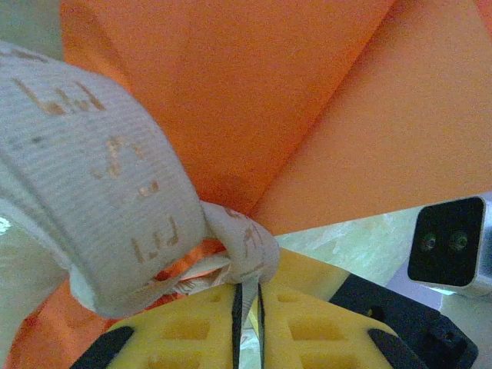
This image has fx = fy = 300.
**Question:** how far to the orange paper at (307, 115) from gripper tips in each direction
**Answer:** 14 millimeters right, 51 millimeters up, 6 millimeters forward.

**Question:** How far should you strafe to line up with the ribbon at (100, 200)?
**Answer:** 21 millimeters left.

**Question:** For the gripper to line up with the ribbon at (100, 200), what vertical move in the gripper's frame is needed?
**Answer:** 50 millimeters up.

